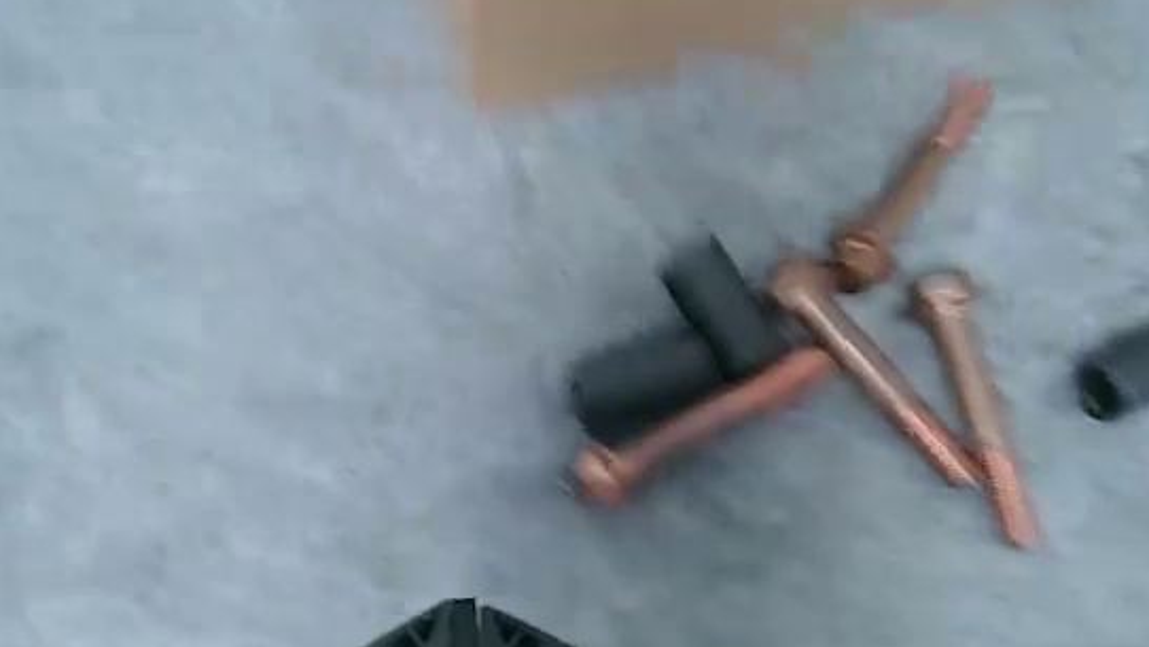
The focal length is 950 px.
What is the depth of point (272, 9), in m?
0.26
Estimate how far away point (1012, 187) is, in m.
0.27
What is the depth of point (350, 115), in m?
0.26
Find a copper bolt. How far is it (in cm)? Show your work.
Position in the image: (944, 298)
Opposite edges: (937, 275), (1008, 539)
Apparent span = √((1008 − 937)² + (539 − 275)²) = 273 px
True span ≈ 7.1 cm
Distance from the camera = focal length × true span / apparent span = 950 × 7.1 / 273 = 24.7 cm
